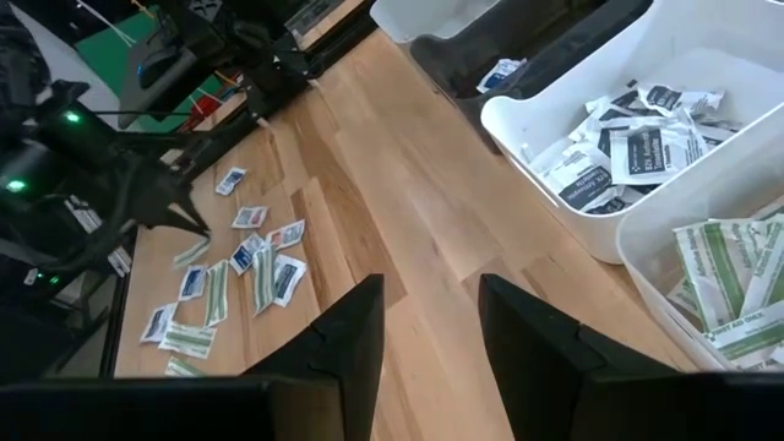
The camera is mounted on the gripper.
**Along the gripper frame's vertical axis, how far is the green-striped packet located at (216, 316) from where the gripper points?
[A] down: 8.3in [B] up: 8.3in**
[A]

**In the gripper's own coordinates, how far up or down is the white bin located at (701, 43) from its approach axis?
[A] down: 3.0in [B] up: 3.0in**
[B]

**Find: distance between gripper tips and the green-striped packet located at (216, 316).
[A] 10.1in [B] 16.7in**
[B]

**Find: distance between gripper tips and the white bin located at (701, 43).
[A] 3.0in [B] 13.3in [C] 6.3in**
[B]

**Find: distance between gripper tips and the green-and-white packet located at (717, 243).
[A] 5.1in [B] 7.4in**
[B]

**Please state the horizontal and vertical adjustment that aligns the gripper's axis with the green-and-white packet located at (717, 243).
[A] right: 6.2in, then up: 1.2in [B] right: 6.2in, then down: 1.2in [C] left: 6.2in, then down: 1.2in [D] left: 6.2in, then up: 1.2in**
[B]

